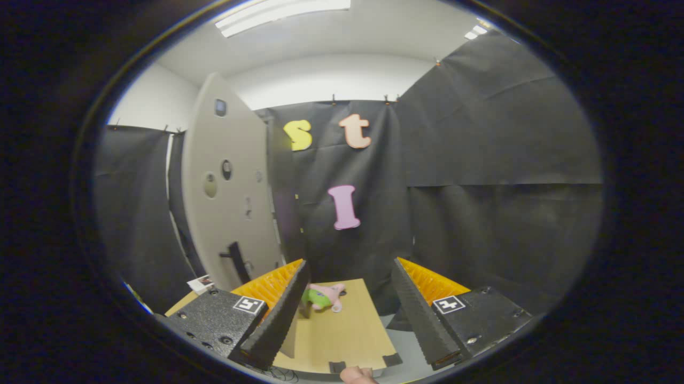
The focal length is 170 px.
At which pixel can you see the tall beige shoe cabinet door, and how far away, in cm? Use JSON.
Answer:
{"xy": [230, 202], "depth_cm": 33.1}

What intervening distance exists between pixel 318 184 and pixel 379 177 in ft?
1.431

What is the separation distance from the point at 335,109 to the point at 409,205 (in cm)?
101.6

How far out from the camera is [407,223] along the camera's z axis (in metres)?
1.256

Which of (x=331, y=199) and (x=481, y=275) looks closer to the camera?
(x=481, y=275)

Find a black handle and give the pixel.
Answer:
(237, 262)

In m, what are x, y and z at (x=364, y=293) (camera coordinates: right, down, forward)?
(0.102, 0.641, 0.889)

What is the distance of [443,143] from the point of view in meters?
0.789

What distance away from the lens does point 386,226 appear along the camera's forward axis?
1253 millimetres

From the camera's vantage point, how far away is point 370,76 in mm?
1178

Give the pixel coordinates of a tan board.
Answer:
(342,330)

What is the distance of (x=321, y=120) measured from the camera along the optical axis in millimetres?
1170

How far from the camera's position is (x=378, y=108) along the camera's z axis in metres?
1.204

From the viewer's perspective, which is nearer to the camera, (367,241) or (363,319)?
(363,319)

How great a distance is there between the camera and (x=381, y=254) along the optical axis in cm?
126.8

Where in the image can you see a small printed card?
(201,282)

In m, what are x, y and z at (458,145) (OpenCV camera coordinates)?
(0.538, -0.298, 0.686)

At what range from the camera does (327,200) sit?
1193 millimetres

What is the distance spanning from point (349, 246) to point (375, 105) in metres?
1.279

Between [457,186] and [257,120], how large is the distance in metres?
0.938
